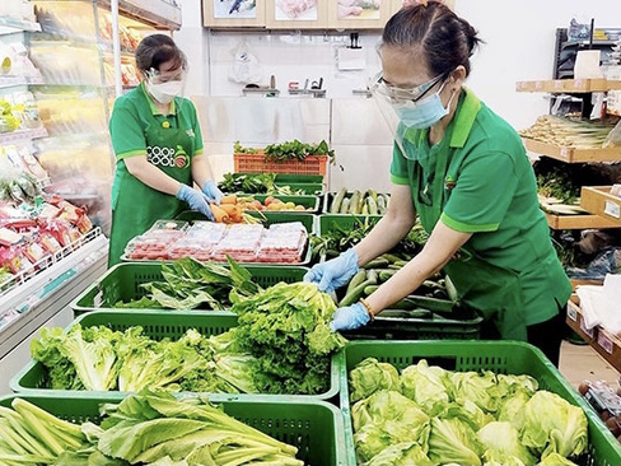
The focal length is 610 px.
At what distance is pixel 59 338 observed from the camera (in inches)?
68.3

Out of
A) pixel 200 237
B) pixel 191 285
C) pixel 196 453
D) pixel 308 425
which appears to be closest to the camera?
pixel 196 453

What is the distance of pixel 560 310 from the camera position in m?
2.19

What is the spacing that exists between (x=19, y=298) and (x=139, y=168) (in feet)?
3.12

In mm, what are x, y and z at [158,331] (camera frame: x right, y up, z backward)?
(-505, -327, -2013)

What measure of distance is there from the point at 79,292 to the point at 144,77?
1.29 meters

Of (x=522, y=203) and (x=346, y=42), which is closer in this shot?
(x=522, y=203)

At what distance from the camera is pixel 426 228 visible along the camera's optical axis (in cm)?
238

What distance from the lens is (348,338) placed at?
2078 millimetres

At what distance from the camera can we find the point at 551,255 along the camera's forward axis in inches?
85.4

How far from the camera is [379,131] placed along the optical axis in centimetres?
634

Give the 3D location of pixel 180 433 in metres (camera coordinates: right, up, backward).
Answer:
(-0.27, -0.42, -1.28)

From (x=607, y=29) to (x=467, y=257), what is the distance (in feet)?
21.0

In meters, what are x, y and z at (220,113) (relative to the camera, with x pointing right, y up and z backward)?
(-0.97, 1.28, -6.55)

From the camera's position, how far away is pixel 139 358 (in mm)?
1720

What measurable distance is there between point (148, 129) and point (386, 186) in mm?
3404

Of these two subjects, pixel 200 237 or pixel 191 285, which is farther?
pixel 200 237

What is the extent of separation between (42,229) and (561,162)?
4195mm

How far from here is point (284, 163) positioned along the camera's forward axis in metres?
5.11

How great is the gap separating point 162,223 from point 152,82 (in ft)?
2.62

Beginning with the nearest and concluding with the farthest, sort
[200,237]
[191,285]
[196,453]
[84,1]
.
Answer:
[196,453]
[191,285]
[200,237]
[84,1]

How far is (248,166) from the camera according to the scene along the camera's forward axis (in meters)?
5.16

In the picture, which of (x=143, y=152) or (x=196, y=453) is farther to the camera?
(x=143, y=152)
